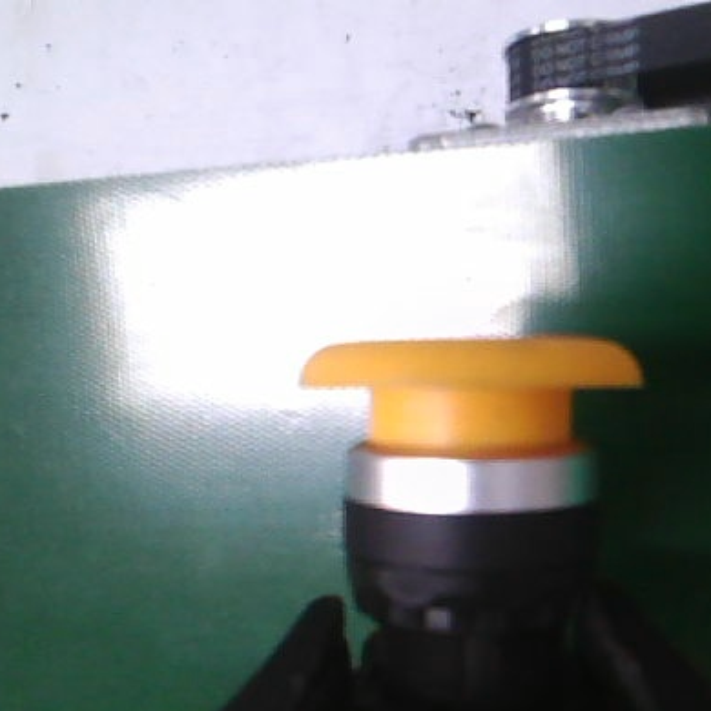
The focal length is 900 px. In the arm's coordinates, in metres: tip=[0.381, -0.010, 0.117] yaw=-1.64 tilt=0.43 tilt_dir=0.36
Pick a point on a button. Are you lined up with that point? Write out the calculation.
Button: at (471, 476)
Going straight down, the gripper lands at: (478, 662)
Error right in the image ~ 0.004 m
Error up in the image ~ 0.025 m
Image right, in the arm's axes = (cos(yaw), sin(yaw)) = (cos(-1.64), sin(-1.64)) = (-0.069, -0.998)
Image up, in the arm's axes = (-sin(yaw), cos(yaw)) = (0.998, -0.069)
Move = error right * image right + error up * image up = 0.004 * (-0.069, -0.998) + 0.025 * (0.998, -0.069) = (0.025, -0.006) m
Target = tip + move = (0.381, -0.010) + (0.025, -0.006) = (0.406, -0.016) m
Distance to move = sqrt(0.025**2 + (-0.006)**2) = 0.026 m
Lined up (within 0.02 m)? 0.026 >= 0.02, so no
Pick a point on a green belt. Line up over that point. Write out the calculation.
Green belt: at (97, 491)
Going straight down, the gripper lands at: (478, 662)
Error right in the image ~ -0.077 m
Error up in the image ~ 0.022 m
Image right, in the arm's axes = (cos(yaw), sin(yaw)) = (cos(-1.64), sin(-1.64)) = (-0.069, -0.998)
Image up, in the arm's axes = (-sin(yaw), cos(yaw)) = (0.998, -0.069)
Move = error right * image right + error up * image up = -0.077 * (-0.069, -0.998) + 0.022 * (0.998, -0.069) = (0.027, 0.075) m
Target = tip + move = (0.381, -0.010) + (0.027, 0.075) = (0.408, 0.065) m
Distance to move = sqrt(0.027**2 + 0.075**2) = 0.080 m
Lined up already (within 0.02 m)? 0.080 >= 0.02, so no
